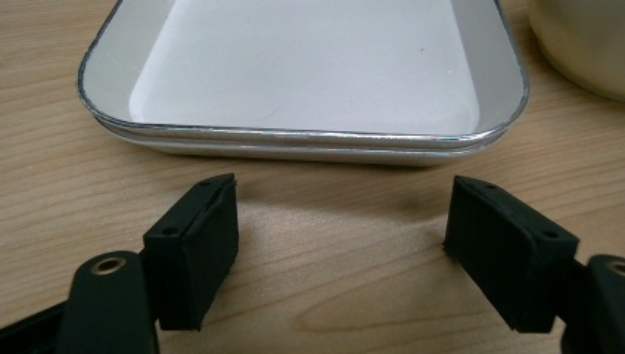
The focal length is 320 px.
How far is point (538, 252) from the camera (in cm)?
6.0
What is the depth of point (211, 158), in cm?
12.0
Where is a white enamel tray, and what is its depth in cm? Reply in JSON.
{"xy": [378, 81], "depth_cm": 13.2}
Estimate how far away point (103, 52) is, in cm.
11.7
